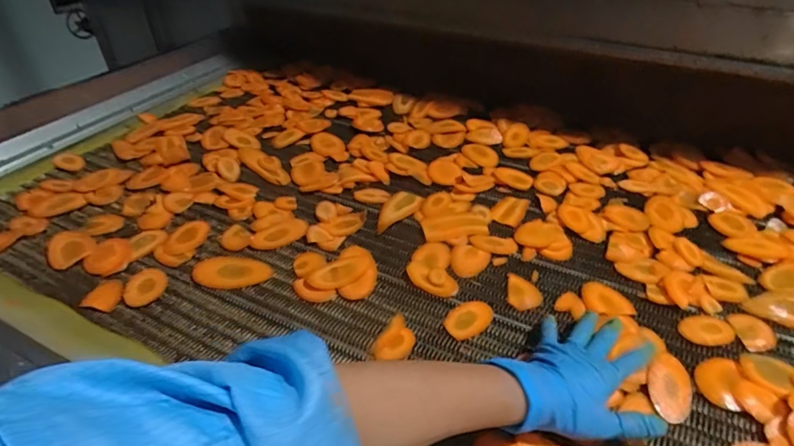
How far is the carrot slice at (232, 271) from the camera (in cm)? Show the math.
Endpoints: (191, 273), (273, 273)
Physical size ≈ 10.9 cm
Apparent size = 273 − 191 = 82 px
Focal length ≈ 450 px
Distance = focal length × physical size ÷ apparent size = 450 × 10.9 ÷ 82 = 59.8 cm
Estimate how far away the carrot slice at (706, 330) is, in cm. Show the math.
Endpoints: (677, 326), (735, 335)
Physical size ≈ 6.8 cm
Apparent size = √((735 − 677)² + (335 − 326)²) = 59 px
Distance = focal length × physical size ÷ apparent size = 450 × 6.8 ÷ 59 = 51.9 cm
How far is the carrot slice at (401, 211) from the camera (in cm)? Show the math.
Endpoints: (376, 226), (423, 198)
Physical size ≈ 8.4 cm
Apparent size = √((423 − 376)² + (226 − 198)²) = 55 px
Distance = focal length × physical size ÷ apparent size = 450 × 8.4 ÷ 55 = 68.7 cm
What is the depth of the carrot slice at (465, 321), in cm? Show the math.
Endpoints: (449, 334), (488, 305)
Physical size ≈ 5.9 cm
Apparent size = √((488 − 449)² + (334 − 305)²) = 49 px
Distance = focal length × physical size ÷ apparent size = 450 × 5.9 ÷ 49 = 54.2 cm
